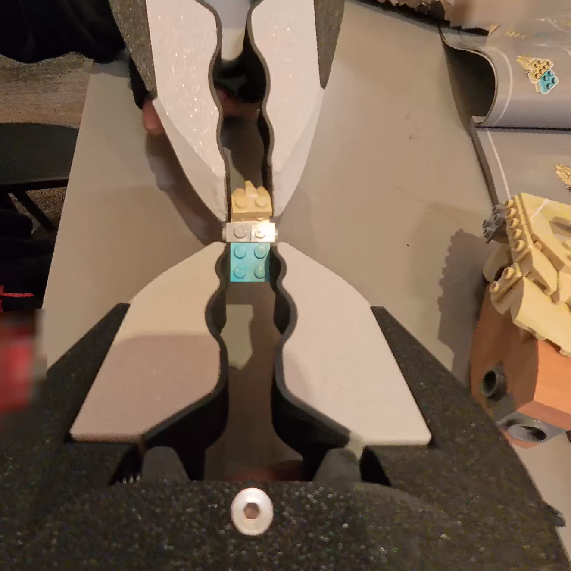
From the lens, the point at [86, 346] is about 7.7 centimeters away.
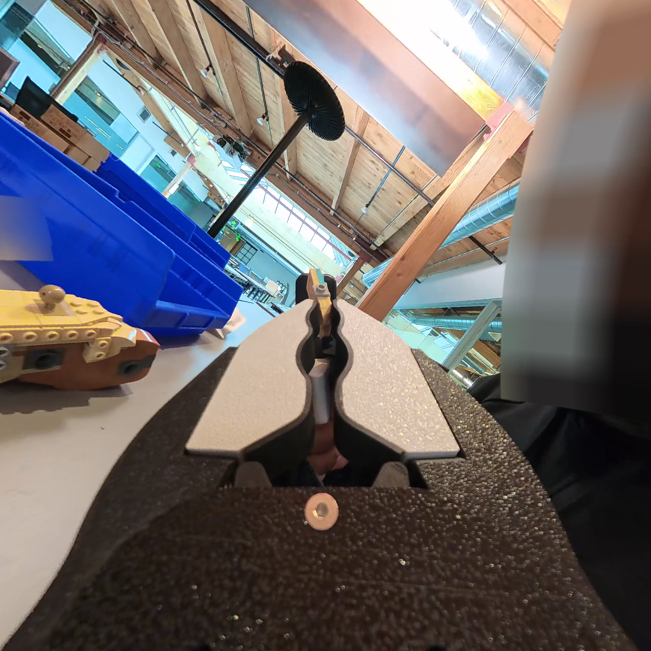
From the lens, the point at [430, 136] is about 196.7 centimeters away.
